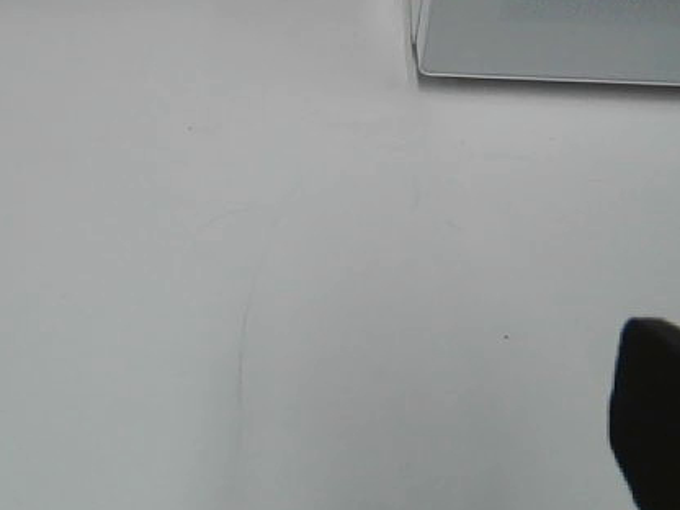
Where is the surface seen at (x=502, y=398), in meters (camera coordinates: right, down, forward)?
(0.078, 0.069, 0.400)

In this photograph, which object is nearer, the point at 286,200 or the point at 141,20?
the point at 286,200

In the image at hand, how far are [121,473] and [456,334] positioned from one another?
6.97 inches

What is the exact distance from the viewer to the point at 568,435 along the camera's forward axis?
0.39 m

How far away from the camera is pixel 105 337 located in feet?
1.34

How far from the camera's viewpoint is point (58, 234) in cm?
44.6

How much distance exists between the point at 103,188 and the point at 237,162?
8.1cm

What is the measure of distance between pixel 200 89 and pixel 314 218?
0.13 m

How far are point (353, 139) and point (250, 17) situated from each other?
5.54 inches

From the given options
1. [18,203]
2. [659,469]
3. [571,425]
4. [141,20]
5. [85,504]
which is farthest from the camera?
[141,20]

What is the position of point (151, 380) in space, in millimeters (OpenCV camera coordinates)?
(-93, 61, 396)

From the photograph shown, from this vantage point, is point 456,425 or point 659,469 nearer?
point 659,469

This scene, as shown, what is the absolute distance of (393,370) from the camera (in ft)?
1.33

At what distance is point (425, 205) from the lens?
1.544 ft

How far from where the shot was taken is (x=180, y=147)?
49.0 centimetres

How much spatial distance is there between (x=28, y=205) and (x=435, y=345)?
0.799 feet

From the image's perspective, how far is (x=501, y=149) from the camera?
499 mm

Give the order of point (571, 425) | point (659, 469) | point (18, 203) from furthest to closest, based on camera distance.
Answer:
1. point (18, 203)
2. point (571, 425)
3. point (659, 469)

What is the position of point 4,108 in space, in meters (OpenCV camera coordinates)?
(-0.215, -0.094, 0.504)

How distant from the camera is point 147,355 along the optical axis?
404 mm

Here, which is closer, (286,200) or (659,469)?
(659,469)

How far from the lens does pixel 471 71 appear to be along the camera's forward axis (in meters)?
0.51

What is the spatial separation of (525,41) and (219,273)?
0.765ft
